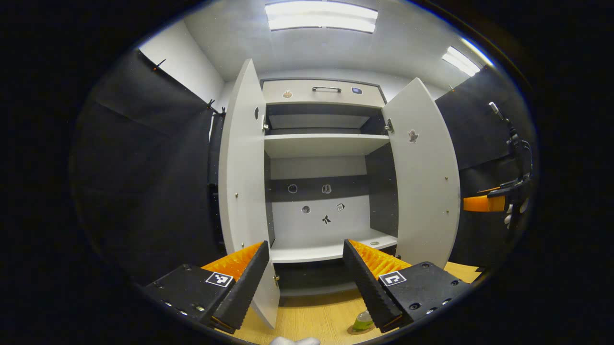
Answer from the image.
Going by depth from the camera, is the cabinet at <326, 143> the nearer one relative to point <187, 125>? yep
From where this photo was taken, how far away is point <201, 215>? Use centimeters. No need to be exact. 86 centimeters or so.
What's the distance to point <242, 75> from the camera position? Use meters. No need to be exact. 0.25 meters, roughly.
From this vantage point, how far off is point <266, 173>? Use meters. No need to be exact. Point <266, 173> sits about 0.61 meters away.
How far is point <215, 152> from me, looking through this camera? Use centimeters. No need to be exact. I'd estimate 107 centimeters.
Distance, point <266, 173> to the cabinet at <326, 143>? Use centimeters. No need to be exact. About 27 centimeters.
